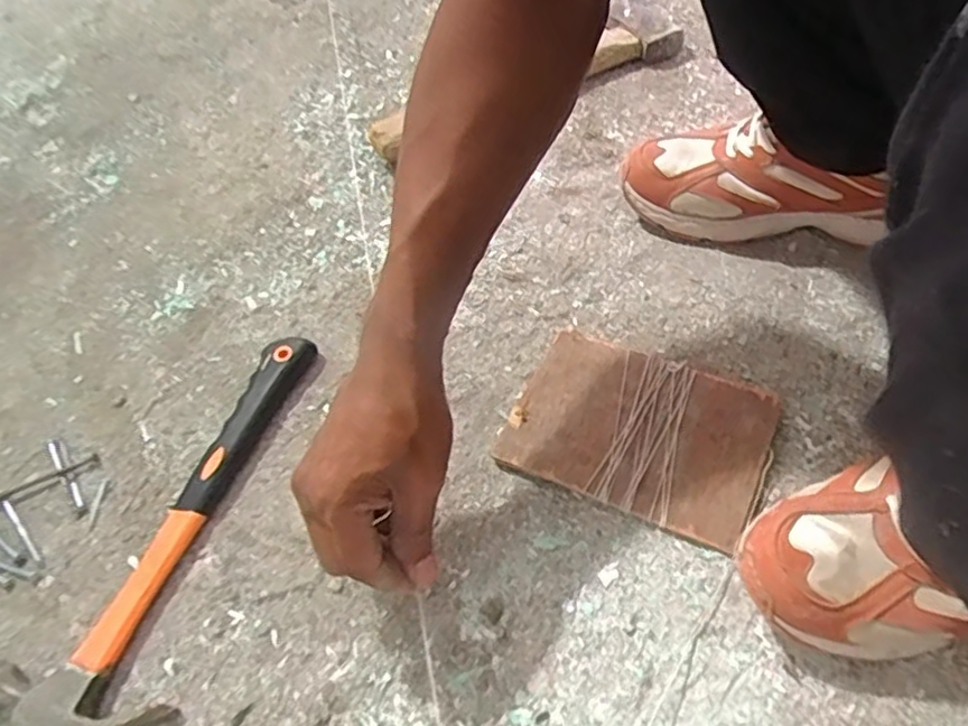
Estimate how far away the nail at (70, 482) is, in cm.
52.3
